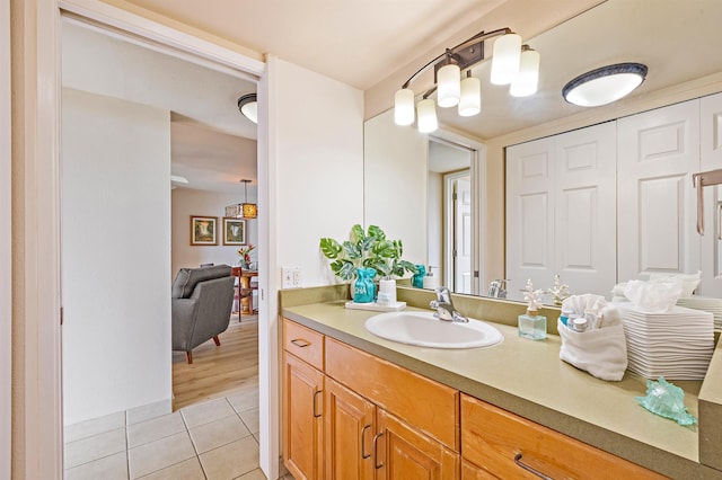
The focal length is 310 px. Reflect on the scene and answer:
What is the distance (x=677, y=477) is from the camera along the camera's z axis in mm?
486

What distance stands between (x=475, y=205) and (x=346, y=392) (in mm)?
1028

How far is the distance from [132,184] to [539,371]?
8.60ft

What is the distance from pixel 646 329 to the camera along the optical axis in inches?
30.3

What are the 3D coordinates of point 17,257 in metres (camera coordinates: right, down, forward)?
(-1.16, 0.06, 1.05)

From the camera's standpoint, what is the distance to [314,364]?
1.36 meters

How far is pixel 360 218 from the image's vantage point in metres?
1.96

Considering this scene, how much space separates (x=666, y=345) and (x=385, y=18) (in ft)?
4.90

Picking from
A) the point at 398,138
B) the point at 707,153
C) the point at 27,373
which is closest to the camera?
the point at 707,153

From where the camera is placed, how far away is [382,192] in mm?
1993

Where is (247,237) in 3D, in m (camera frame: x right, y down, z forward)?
(-2.61, -0.07, 7.18)

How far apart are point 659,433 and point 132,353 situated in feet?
9.00

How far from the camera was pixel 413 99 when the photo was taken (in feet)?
5.17

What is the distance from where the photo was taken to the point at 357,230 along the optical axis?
1899 mm

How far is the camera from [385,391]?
1.01 metres

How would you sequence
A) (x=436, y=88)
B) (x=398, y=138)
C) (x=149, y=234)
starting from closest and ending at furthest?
(x=436, y=88) < (x=398, y=138) < (x=149, y=234)

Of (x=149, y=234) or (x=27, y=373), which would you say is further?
(x=149, y=234)

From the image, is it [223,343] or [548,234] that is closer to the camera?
[548,234]

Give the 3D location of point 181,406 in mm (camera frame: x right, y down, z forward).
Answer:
(-1345, 1244, 2326)

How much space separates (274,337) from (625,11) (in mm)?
1903

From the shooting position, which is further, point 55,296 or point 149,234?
point 149,234

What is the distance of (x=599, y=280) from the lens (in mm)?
1104

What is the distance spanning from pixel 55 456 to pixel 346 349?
43.8 inches
